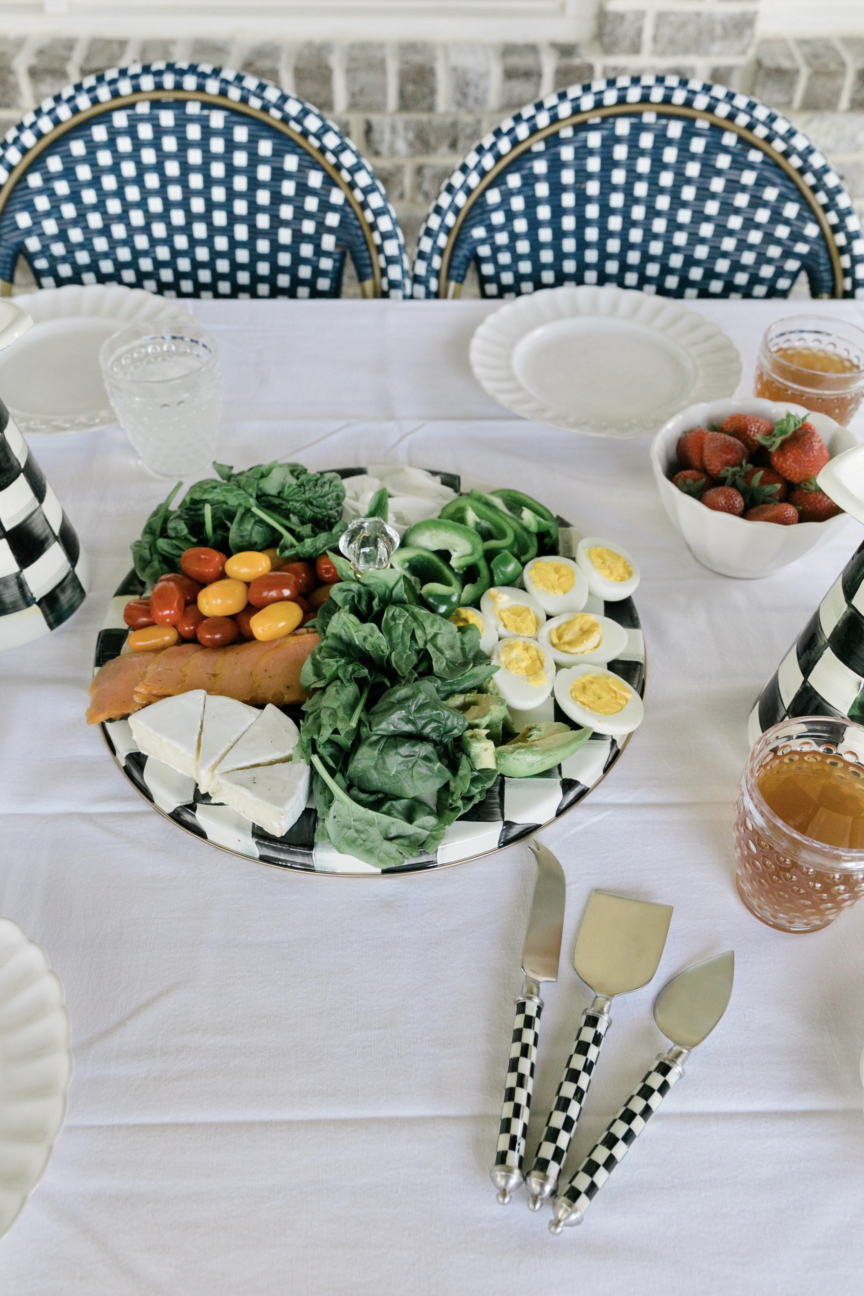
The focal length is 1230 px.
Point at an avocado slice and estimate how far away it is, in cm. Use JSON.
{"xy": [539, 749], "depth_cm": 78.1}
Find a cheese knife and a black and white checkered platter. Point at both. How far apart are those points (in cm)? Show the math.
Cheese knife: pixel (529, 1018), depth ~ 69.5 cm
Black and white checkered platter: pixel (459, 841), depth ~ 75.6 cm
Offset across the image ~ 9.8 cm
Depth offset = 75.6 - 69.5 = 6.1 cm
Straight-line distance = sqrt(offset across the image**2 + depth offset**2) = sqrt(9.8**2 + 6.1**2) = 11.5 cm
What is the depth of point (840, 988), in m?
0.723
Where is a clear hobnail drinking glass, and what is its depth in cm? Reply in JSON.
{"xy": [166, 393], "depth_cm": 96.1}
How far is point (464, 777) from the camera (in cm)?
74.6
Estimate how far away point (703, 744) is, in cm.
84.7
